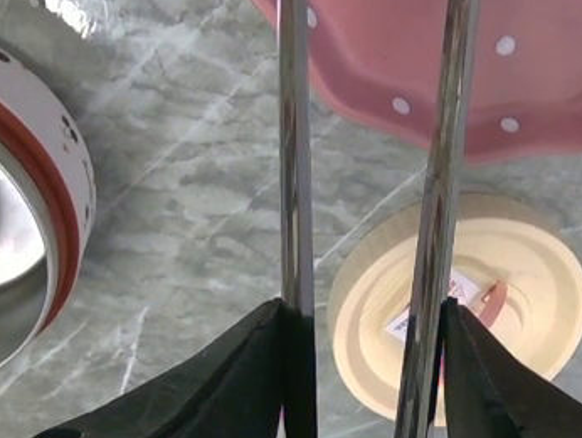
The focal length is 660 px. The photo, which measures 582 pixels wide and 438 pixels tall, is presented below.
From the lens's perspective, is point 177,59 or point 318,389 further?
point 318,389

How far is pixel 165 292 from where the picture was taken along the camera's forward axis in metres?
0.286

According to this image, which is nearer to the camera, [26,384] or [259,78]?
[259,78]

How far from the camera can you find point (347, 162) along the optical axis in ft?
0.855

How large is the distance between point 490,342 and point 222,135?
0.161 meters

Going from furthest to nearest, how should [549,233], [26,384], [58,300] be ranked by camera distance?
[26,384] > [549,233] > [58,300]

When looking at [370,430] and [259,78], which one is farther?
[370,430]

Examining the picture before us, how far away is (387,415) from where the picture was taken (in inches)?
11.94

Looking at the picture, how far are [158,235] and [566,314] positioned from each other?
179 mm

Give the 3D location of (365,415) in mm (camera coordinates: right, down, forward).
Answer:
(38, 99, 330)

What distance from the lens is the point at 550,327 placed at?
29.2 cm

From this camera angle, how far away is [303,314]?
0.464 feet

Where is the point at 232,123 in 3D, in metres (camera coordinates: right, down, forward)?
(-0.021, -0.035, 0.250)

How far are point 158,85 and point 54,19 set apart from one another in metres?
0.038

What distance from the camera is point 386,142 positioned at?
0.257 meters

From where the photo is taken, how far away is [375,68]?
9.09 inches

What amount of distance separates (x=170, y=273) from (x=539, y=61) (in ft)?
0.549

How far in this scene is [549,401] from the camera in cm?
8.5

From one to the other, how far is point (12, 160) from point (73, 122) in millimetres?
46

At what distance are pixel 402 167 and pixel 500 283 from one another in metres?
0.065

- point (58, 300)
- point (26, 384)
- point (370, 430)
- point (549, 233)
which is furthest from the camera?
point (370, 430)

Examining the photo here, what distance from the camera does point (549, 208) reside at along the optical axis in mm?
276

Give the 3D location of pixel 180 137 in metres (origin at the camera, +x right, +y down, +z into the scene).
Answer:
(-0.040, -0.030, 0.252)
